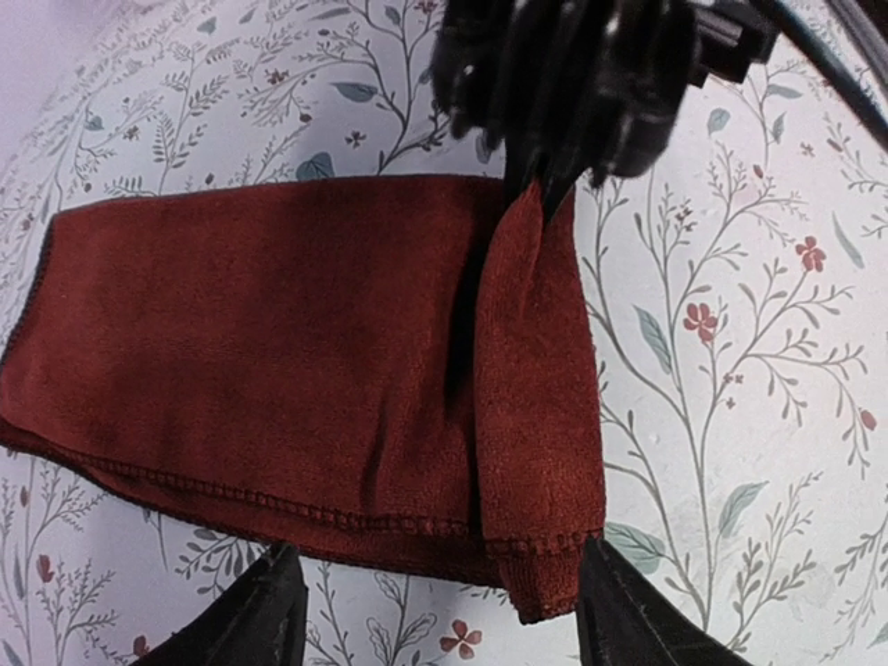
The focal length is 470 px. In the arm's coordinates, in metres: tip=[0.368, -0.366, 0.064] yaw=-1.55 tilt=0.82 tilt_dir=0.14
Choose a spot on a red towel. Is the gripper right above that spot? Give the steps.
Red towel: at (343, 368)
Going straight down, the gripper lands at: (460, 546)
Offset right in the picture ≈ -0.041 m
Offset up in the picture ≈ 0.060 m
Picture right, in the arm's axes = (cos(yaw), sin(yaw)) = (cos(-1.55), sin(-1.55)) = (0.021, -1.000)
Picture up, in the arm's axes = (-sin(yaw), cos(yaw)) = (1.000, 0.021)
Move = offset right * picture right + offset up * picture up = -0.041 * (0.021, -1.000) + 0.060 * (1.000, 0.021) = (0.059, 0.042) m
Goal = tip + move = (0.368, -0.366) + (0.059, 0.042) = (0.427, -0.324) m
Length of the move = sqrt(0.059^2 + 0.042^2) = 0.072 m
Lined up (within 0.02 m)? 0.072 >= 0.02, so no
